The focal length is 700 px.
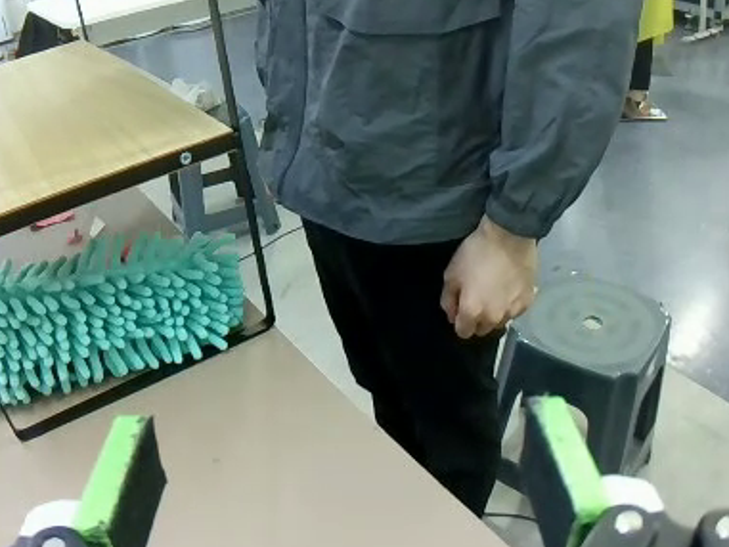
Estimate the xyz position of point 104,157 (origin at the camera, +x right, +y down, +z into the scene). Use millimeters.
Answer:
(-168, -74, 425)

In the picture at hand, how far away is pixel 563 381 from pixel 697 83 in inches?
101.99

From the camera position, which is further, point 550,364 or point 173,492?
point 550,364

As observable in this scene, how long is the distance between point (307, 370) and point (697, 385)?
1325 millimetres

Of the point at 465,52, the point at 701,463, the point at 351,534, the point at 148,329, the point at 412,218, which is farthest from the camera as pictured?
the point at 701,463

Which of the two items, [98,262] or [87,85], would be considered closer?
[98,262]

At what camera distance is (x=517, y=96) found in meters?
0.509

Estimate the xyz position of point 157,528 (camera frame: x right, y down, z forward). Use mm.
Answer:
(-117, 151, 377)

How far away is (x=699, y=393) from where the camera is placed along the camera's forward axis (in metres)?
1.479

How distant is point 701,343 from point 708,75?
6.821ft

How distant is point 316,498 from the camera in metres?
0.386

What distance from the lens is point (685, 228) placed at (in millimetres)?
2089

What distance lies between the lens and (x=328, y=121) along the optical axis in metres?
0.624

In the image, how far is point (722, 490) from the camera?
1.248 meters

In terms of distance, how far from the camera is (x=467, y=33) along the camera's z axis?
1.799 feet

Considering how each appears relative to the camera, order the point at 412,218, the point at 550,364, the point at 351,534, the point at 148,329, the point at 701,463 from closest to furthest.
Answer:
the point at 351,534
the point at 148,329
the point at 412,218
the point at 550,364
the point at 701,463

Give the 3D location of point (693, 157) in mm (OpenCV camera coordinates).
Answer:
(1273, -424, 2465)

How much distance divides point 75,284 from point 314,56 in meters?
0.314

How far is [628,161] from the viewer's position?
2.512 m

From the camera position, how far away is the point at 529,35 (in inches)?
19.09

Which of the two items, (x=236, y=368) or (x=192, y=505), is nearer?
(x=192, y=505)

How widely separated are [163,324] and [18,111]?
0.246 metres

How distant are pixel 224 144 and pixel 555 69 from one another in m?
0.243
